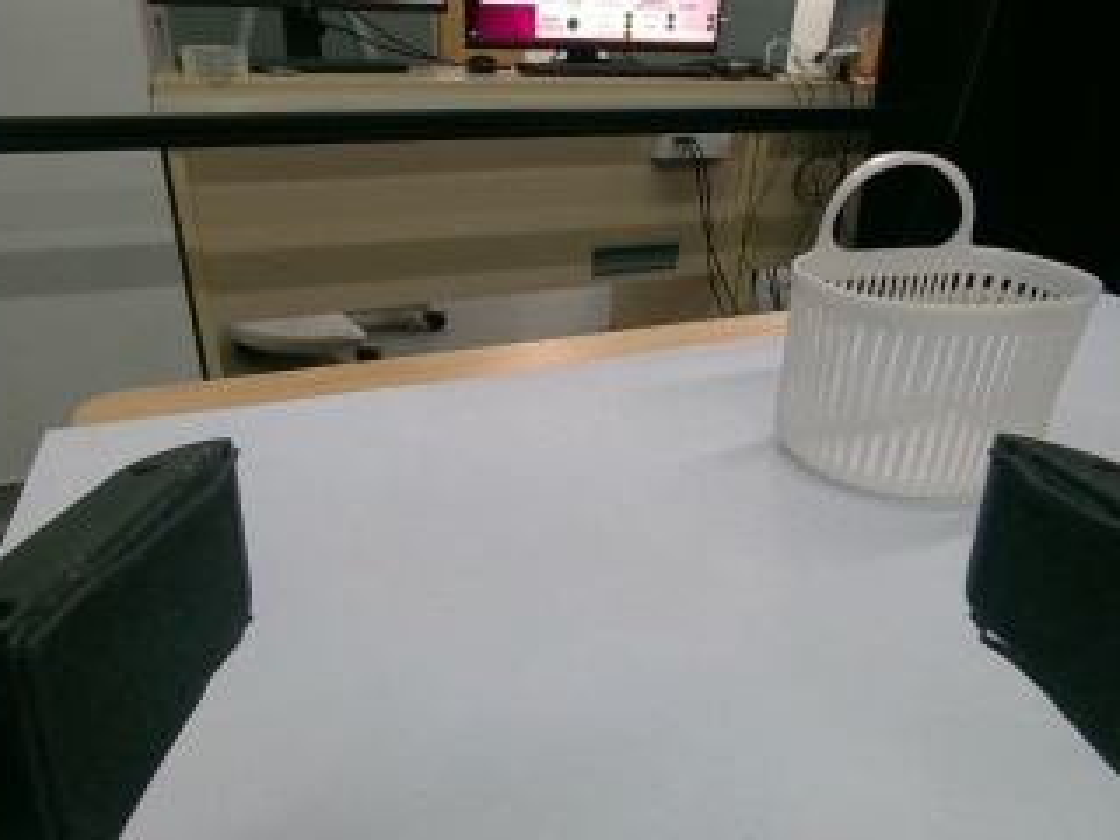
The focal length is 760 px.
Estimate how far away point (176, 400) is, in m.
0.476
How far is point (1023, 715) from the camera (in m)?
0.235
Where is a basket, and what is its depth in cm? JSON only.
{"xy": [936, 330], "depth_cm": 30.6}
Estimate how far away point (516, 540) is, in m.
0.316
